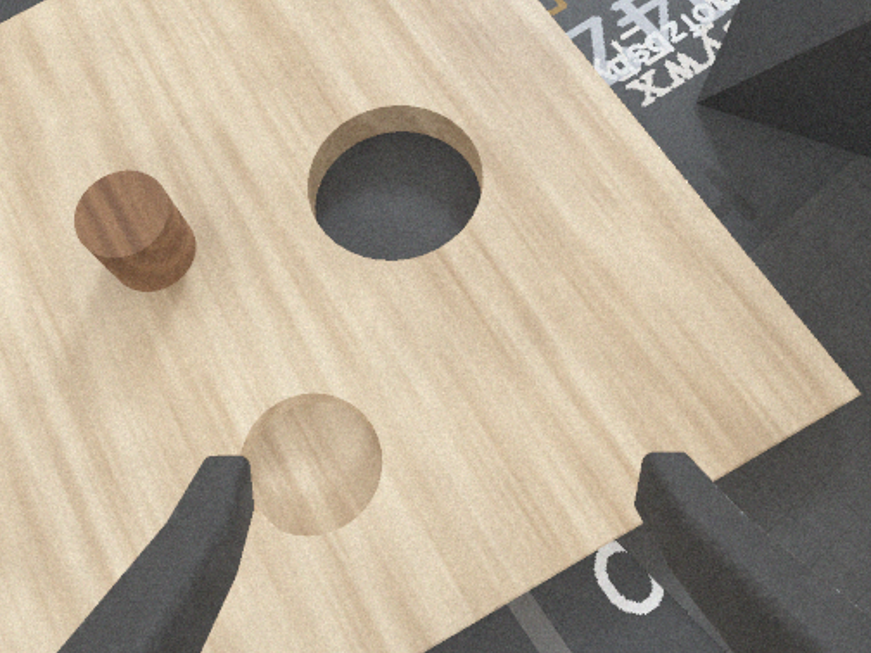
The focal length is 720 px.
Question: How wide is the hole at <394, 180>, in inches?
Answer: 1.7

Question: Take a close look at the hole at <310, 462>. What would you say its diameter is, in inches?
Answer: 1.2

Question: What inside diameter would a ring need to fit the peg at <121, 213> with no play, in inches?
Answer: 0.8

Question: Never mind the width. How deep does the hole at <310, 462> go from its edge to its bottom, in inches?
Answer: 0.3

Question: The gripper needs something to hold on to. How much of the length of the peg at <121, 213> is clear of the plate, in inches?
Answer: 0.7

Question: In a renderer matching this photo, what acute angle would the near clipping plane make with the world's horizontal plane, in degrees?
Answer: 22

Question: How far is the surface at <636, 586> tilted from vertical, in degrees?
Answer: 90

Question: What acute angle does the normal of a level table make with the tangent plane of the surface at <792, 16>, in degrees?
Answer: 33

